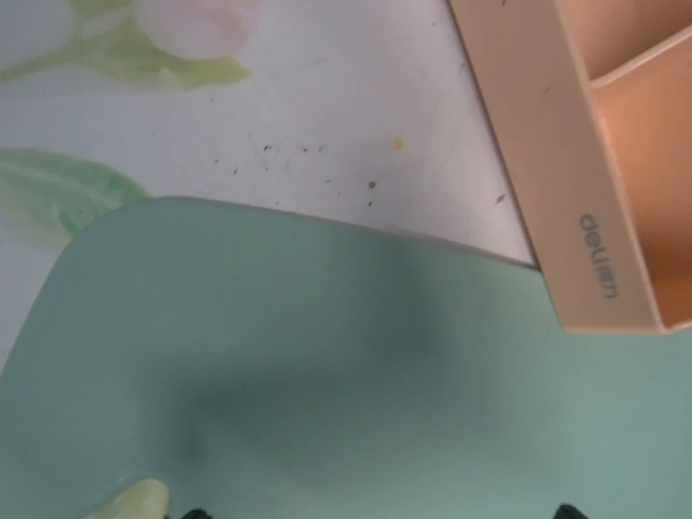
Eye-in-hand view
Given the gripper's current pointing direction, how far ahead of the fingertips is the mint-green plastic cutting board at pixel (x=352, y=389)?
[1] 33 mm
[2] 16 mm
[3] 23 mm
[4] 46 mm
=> [4] 46 mm
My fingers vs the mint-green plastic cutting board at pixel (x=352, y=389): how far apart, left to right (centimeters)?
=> left 1.3 cm
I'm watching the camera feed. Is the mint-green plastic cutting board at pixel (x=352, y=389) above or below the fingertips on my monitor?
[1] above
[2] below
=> [1] above
